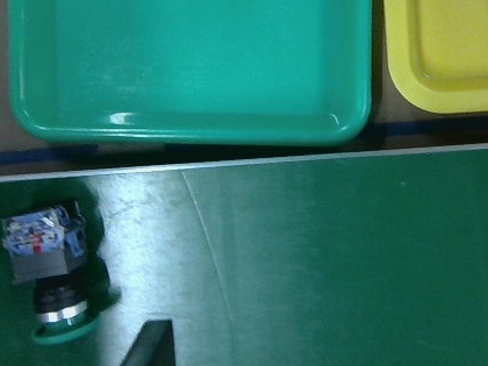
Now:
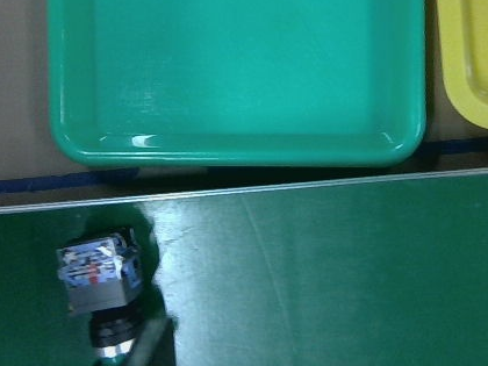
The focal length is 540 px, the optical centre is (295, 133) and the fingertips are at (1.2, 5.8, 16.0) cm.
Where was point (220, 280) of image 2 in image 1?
[161, 252]
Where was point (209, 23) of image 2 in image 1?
[168, 5]
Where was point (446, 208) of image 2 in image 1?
[375, 186]
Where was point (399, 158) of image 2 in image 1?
[344, 139]
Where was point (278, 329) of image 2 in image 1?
[216, 299]
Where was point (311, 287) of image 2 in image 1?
[248, 259]
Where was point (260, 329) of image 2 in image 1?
[199, 299]
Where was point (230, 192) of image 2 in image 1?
[173, 168]
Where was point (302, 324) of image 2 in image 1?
[239, 294]
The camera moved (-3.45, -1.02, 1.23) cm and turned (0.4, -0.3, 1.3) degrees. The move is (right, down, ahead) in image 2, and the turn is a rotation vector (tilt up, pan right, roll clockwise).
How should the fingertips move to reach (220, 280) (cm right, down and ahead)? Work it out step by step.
Same point in image 1: (161, 252)
Lens distortion: small
Corrected for the turn = (161, 252) rotated by (-0.4, 0.3, -1.3) degrees = (167, 259)
Shift in x = 167 - 220 = -53 px
Pixels from centre = 167 - 295 = -128 px
Depth = (focal length * move right - pixels from centre * move ahead) / shift = (540 * (-3.45) - (-128) * 1.23) / (-53) = (-1863 - (-157.44)) / (-53) = -1705.56 / (-53) = 32.2 cm
Right of the camera = (x - centre x) * depth / focal length = (220 - 295) * 32.2 / 540 = -4.5 cm
Down from the camera = (y - centre y) * depth / focal length = (280 - 133) * 32.2 / 540 = 8.8 cm
From the fingertips = (right, down, depth) - fingertips = (-4.5, 8.8, 32.2) - (1.2, 5.8, 16.0) = (-5.7, 3.0, 16.2) cm
Between the fingers? no
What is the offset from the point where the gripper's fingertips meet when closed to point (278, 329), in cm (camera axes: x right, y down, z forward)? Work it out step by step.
Same point in image 1: (216, 299)
Lens distortion: small
Corrected for the turn = (216, 299) rotated by (-0.4, 0.3, -1.3) degrees = (223, 305)
Shift in x = 223 - 278 = -55 px
Pixels from centre = 223 - 295 = -72 px
Depth = (focal length * move right - pixels from centre * move ahead) / shift = (540 * (-3.45) - (-72) * 1.23) / (-55) = (-1863 - (-88.56)) / (-55) = -1774.44 / (-55) = 32.3 cm
Right of the camera = (x - centre x) * depth / focal length = (278 - 295) * 32.3 / 540 = -1.0 cm
Down from the camera = (y - centre y) * depth / focal length = (329 - 133) * 32.3 / 540 = 11.7 cm
From the fingertips = (right, down, depth) - fingertips = (-1.0, 11.7, 32.3) - (1.2, 5.8, 16.0) = (-2.2, 5.9, 16.3) cm
Between the fingers? no
